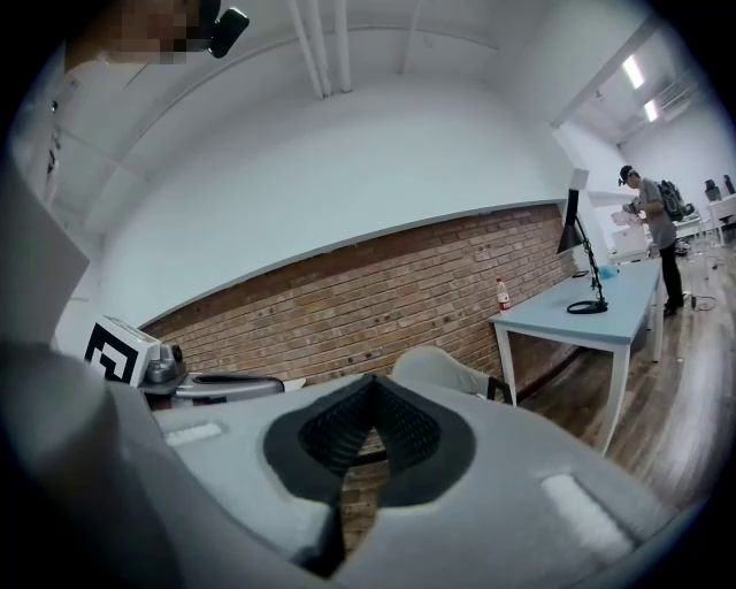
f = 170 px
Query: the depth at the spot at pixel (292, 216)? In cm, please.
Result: It's roughly 88.2 cm from the lens.
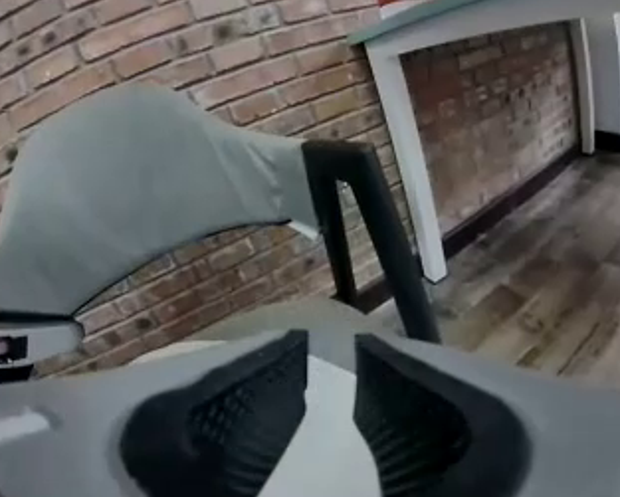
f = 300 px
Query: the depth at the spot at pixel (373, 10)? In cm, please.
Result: It's roughly 57.5 cm from the lens.
